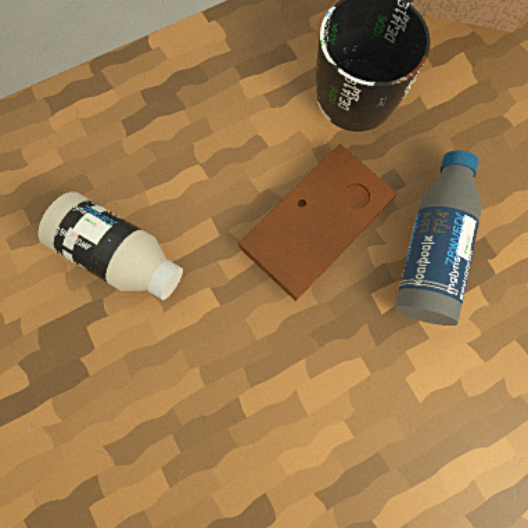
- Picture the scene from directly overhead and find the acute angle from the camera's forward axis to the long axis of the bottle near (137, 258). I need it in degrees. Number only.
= 59
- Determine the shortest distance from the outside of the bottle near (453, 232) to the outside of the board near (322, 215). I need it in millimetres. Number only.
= 21
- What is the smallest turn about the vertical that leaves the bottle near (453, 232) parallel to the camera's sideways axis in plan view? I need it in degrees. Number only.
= 73
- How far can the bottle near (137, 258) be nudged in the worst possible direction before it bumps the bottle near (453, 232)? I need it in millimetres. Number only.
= 177
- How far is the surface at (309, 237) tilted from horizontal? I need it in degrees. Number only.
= 0
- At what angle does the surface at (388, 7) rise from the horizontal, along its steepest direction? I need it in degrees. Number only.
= 89
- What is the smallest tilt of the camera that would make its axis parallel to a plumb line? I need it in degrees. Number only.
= 13
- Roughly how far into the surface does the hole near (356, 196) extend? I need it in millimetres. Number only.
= 4
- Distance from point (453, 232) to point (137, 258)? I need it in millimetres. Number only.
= 249
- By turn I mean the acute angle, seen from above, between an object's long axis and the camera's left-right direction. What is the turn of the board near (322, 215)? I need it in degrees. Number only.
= 46
